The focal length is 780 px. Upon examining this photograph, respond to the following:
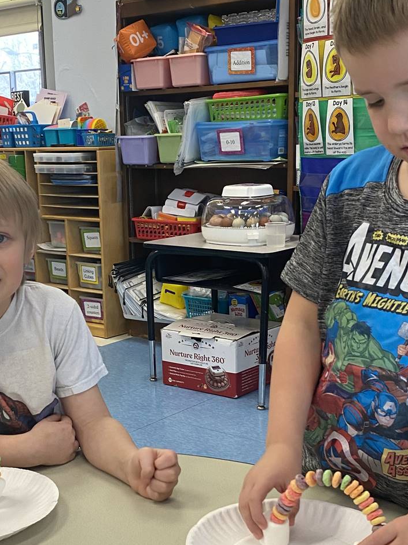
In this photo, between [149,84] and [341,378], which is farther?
[149,84]

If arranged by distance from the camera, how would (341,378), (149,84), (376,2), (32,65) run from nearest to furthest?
(376,2), (341,378), (149,84), (32,65)

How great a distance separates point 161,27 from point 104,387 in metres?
1.83

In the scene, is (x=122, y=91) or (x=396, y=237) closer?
(x=396, y=237)

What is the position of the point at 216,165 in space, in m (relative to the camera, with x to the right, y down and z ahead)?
(0.05, -0.51, 3.82)

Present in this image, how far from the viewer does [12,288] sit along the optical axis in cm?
114

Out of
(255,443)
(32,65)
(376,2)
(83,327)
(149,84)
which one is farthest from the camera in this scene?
(32,65)

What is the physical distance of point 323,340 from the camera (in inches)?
42.2

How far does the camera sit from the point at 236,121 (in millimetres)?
3653

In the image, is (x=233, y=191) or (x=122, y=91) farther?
(x=122, y=91)

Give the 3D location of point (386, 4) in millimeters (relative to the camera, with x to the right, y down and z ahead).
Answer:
(181, -266, 821)

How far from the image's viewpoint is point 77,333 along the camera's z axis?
1.21 metres

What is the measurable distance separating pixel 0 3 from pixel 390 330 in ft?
15.8

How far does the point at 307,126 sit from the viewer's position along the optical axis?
10.9 ft

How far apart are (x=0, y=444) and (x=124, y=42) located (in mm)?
3229

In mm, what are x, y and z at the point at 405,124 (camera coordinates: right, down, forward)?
(207, -150, 836)

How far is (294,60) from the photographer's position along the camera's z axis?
343 centimetres

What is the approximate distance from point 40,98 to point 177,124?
3.51 ft

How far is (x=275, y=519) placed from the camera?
81 cm

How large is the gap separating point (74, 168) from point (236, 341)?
1.46 m

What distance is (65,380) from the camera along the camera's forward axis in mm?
1187

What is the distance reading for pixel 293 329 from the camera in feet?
3.52

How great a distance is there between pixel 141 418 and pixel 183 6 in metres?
1.96
